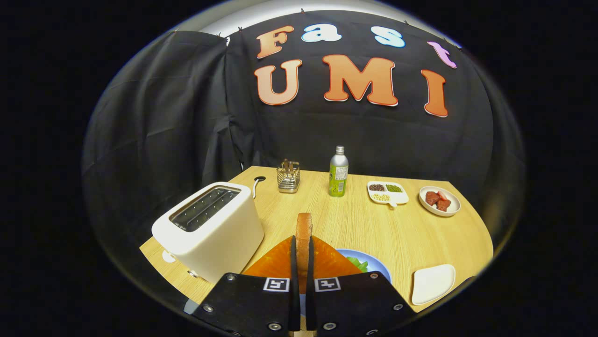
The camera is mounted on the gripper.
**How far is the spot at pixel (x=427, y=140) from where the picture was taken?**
58.4 centimeters

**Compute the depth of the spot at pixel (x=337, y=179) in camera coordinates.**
52.9 centimeters

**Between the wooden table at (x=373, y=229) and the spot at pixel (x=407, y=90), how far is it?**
73.3 centimeters

